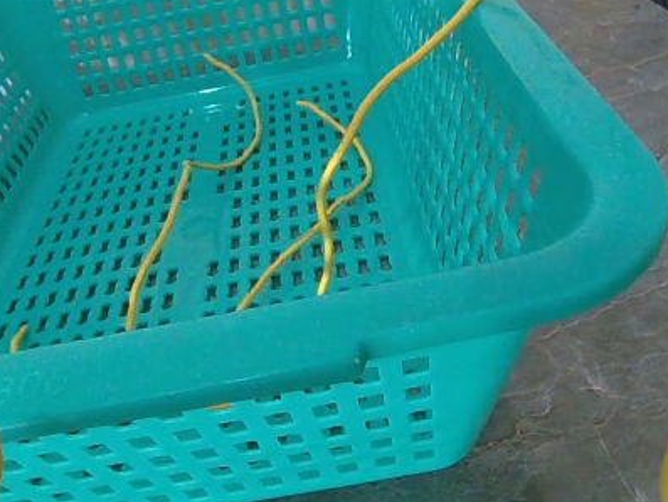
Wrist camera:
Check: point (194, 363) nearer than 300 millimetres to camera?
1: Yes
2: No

1

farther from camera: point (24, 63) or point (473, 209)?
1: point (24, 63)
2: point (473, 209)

1

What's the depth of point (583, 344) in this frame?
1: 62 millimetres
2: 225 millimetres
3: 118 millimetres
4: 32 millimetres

2

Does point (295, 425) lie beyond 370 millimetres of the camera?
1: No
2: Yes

1

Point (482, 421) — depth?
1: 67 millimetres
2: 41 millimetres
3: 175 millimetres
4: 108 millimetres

3

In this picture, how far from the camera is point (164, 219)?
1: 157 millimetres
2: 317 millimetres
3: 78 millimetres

2

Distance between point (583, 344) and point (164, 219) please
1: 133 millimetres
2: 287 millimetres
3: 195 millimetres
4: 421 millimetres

3

